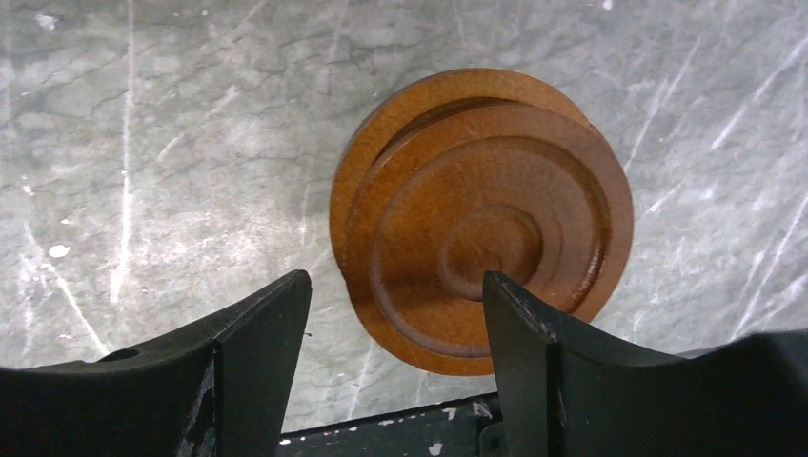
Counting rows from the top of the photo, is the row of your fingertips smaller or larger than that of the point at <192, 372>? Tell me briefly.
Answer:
The row number is smaller for the fingertips.
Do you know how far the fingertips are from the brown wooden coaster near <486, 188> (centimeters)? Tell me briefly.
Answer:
5 centimetres.
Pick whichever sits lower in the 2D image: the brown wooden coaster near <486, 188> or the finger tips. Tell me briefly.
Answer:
The finger tips are lower in the 2D image.
